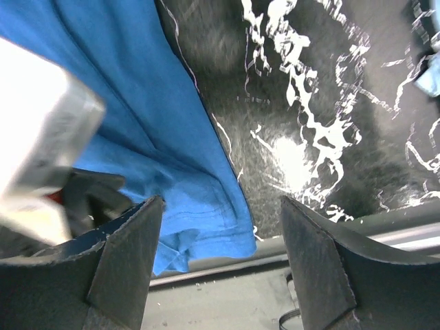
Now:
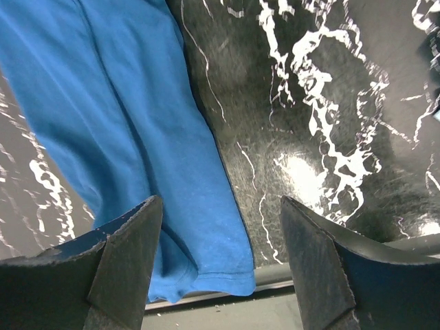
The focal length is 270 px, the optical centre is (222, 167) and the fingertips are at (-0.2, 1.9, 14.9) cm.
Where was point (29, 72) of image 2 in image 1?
out of view
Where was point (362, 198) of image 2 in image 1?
[342, 171]
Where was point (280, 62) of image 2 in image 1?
[255, 24]
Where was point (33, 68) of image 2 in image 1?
out of view
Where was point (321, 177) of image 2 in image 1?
[300, 150]
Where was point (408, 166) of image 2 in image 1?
[388, 137]
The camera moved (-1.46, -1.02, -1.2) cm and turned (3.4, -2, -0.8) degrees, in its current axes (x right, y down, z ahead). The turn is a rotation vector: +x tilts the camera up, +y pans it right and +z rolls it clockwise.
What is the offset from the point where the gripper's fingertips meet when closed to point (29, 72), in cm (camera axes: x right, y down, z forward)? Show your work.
Same point in image 1: out of view, so can't triangulate
Depth by eye ≈ 26.5 cm
Right of the camera ≈ -19.3 cm
Down from the camera ≈ -9.5 cm
Offset = (right, down, depth) - fingertips = (-19.3, -9.5, 26.5) - (-0.2, 1.9, 14.9) = (-19.1, -11.4, 11.6) cm
Between the fingers? no
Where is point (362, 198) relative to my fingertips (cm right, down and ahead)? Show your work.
Same point in image 1: (342, 171)
Lens distortion: small
With the camera's turn undone = (342, 171) rotated by (-3.4, 2, 0.8) degrees = (354, 189)
Parallax in y = 189 - 198 = -9 px, too small to triangulate
Depth by eye ≈ 25.9 cm
Right of the camera = (x - centre x) × depth / focal length = (362 - 222) × 25.9 / 270 = 13.4 cm
Down from the camera = (y - centre y) × depth / focal length = (198 - 167) × 25.9 / 270 = 3.0 cm
Offset = (right, down, depth) - fingertips = (13.4, 3.0, 25.9) - (-0.2, 1.9, 14.9) = (13.6, 1.1, 11.0) cm
Between the fingers? no
